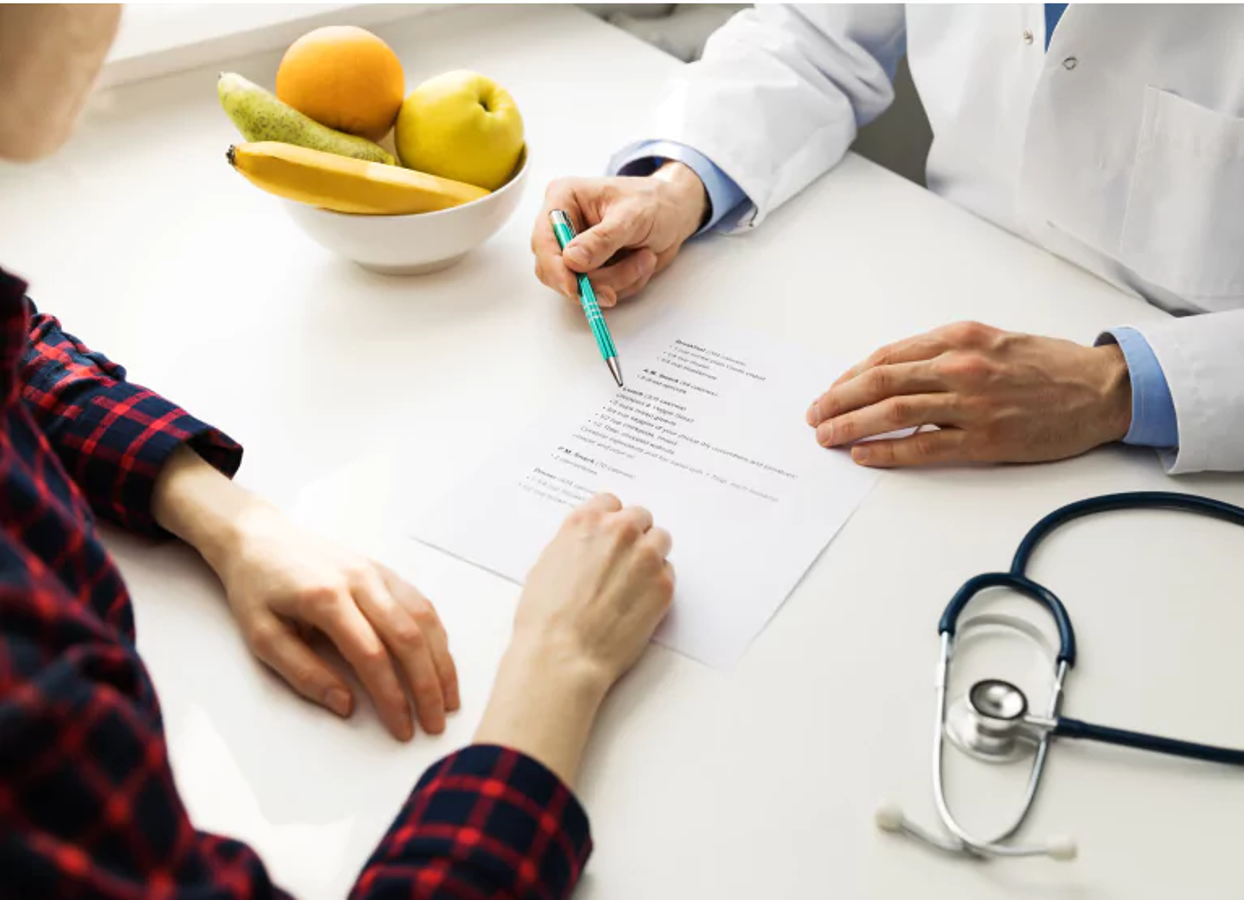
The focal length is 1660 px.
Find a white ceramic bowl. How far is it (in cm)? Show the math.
Position in the image: (412, 232)
Edges: (312, 239), (513, 210)
Apparent size = sqrt((513 - 312)^2 + (239 - 210)^2) = 203 px
True size: about 13.5 cm
Distance from the camera = focal length * true size / apparent size = 1660 * 13.5 / 203 = 110.4 cm
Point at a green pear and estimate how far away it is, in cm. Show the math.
Position in the image: (287, 122)
Edges: (216, 91), (394, 164)
Apparent size = sqrt((394 - 216)^2 + (164 - 91)^2) = 192 px
True size: about 12.6 cm
Distance from the camera = focal length * true size / apparent size = 1660 * 12.6 / 192 = 108.9 cm
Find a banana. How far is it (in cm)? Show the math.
Position in the image: (346, 180)
Edges: (226, 158), (485, 193)
Apparent size = sqrt((485 - 226)^2 + (193 - 158)^2) = 261 px
True size: about 16.7 cm
Distance from the camera = focal length * true size / apparent size = 1660 * 16.7 / 261 = 106.2 cm
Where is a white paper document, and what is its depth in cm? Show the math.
Position in the image: (677, 469)
Edges: (417, 524), (871, 472)
Apparent size = sqrt((871 - 417)^2 + (524 - 472)^2) = 457 px
True size: about 27.6 cm
Distance from the camera = focal length * true size / apparent size = 1660 * 27.6 / 457 = 100.3 cm
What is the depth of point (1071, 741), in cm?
87.8
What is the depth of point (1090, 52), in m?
1.133
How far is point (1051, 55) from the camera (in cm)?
113.5
